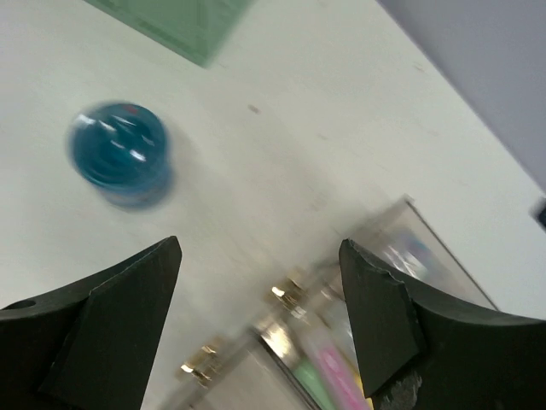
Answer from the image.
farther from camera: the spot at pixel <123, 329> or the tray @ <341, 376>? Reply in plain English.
In this photo, of the spot at pixel <123, 329> and the tray @ <341, 376>, the more distant one is the tray @ <341, 376>.
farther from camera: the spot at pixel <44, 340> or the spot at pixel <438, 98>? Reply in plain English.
In this photo, of the spot at pixel <44, 340> and the spot at pixel <438, 98>, the more distant one is the spot at pixel <438, 98>.
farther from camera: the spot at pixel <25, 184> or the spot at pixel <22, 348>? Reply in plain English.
In this photo, of the spot at pixel <25, 184> and the spot at pixel <22, 348>, the more distant one is the spot at pixel <25, 184>.
